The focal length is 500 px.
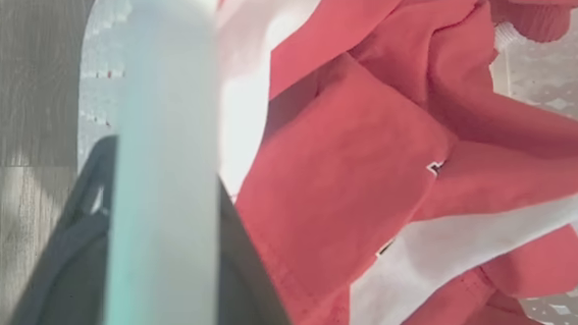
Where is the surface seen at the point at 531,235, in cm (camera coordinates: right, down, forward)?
(7.9, 2.3, 19.5)

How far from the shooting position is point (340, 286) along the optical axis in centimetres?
18.4

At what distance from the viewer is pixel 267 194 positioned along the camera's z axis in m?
0.184

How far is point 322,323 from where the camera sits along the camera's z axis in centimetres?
19.7

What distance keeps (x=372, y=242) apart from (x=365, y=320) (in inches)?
1.61

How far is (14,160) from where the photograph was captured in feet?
0.938

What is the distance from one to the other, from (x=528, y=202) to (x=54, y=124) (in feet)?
0.811

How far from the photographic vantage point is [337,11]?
18.2cm

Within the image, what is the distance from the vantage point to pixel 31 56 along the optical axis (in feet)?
0.907

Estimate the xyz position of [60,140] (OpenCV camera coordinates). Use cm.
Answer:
(-14.3, -1.2, 29.8)

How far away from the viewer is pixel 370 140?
185 millimetres

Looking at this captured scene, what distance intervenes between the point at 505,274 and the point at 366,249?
74mm

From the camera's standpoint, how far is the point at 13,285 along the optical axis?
304 mm

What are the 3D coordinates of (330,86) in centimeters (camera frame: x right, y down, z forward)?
(1.5, -2.8, 18.7)

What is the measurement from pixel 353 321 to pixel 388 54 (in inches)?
3.94

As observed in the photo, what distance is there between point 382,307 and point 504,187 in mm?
62

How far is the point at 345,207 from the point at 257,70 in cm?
5.5

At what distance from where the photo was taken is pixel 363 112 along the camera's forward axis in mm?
186
